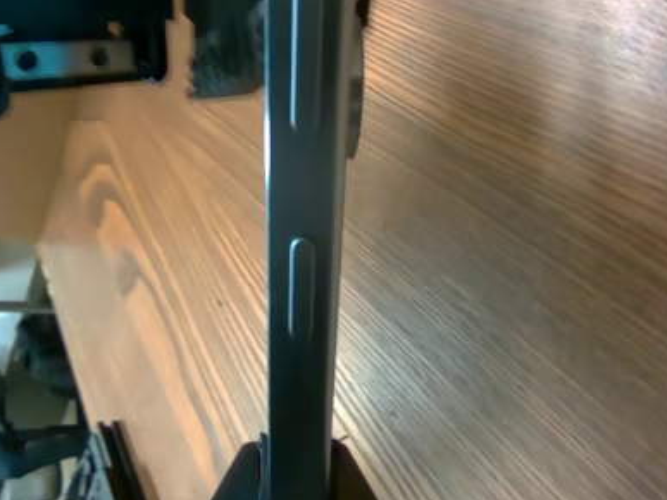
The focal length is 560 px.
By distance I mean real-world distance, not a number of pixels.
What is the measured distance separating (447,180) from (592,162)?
0.060 meters

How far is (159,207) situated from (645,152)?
36.9 cm

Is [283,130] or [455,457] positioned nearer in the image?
[283,130]

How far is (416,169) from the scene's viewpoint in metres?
0.255

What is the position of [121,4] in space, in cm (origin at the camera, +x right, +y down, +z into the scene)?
(-5.8, -6.8, 15.1)

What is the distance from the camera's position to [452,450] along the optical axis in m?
0.225

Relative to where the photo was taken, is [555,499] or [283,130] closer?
[283,130]

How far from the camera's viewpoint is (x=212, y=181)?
1.296 feet

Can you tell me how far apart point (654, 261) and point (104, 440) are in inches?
17.05

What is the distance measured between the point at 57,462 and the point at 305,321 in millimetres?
2603

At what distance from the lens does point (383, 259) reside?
26.4cm

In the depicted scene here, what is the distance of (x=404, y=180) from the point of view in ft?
0.854

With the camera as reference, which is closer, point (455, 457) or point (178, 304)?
point (455, 457)

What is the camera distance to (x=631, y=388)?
180mm

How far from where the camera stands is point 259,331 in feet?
1.093

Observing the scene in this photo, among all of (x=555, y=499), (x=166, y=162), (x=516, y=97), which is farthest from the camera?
(x=166, y=162)

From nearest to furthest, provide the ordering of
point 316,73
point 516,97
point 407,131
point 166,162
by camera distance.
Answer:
1. point 316,73
2. point 516,97
3. point 407,131
4. point 166,162

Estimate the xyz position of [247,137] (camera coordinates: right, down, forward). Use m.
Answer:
(-0.057, -0.074, 0.366)

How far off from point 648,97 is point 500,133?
0.053 meters

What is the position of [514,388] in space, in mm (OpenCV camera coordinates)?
(66, 51, 209)

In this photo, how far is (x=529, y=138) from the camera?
0.216 meters

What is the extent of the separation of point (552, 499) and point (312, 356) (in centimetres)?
16.3

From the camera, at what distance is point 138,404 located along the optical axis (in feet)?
1.479
